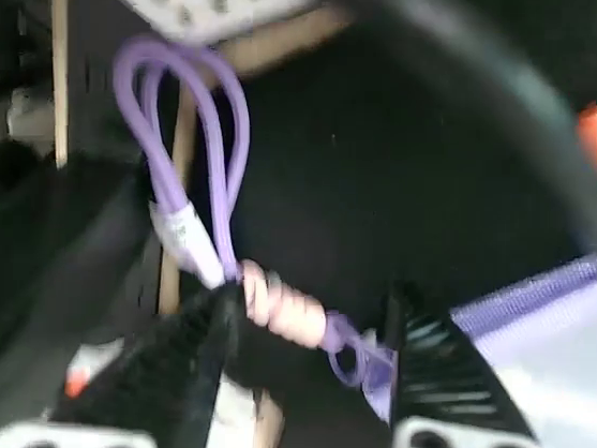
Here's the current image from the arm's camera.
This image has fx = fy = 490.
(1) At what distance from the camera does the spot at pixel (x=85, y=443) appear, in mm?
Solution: Depth: 73 mm.
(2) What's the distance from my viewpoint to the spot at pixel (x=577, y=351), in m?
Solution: Maybe 0.209 m.
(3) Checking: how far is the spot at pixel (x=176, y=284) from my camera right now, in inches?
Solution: The depth is 7.7 in.
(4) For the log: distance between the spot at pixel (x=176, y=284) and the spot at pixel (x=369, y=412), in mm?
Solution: ~110 mm
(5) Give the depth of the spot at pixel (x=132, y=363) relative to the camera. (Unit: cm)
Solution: 9.5 cm, roughly.
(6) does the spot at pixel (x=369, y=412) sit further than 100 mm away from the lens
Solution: Yes
